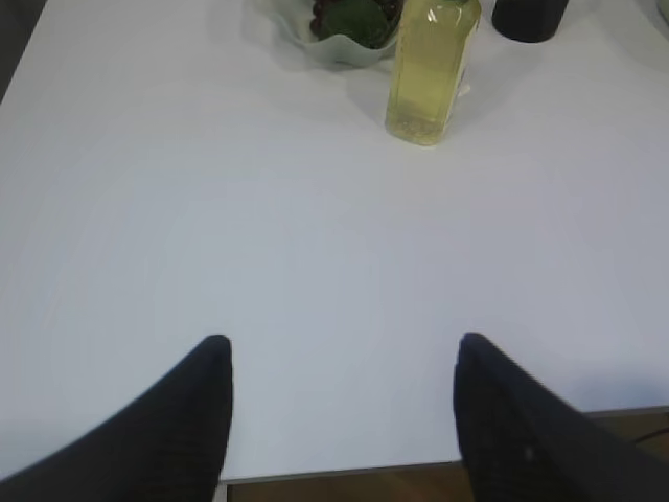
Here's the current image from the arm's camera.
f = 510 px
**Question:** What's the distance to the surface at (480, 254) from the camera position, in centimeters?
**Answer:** 43.8 centimeters

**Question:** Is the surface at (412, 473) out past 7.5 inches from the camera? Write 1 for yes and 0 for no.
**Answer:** 1

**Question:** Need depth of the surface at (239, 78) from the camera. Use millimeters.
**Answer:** 561 millimeters

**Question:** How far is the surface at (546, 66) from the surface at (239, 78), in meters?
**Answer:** 0.346 meters

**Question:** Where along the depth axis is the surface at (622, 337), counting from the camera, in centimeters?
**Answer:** 39.8 centimeters

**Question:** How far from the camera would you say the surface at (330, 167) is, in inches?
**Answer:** 19.3 inches

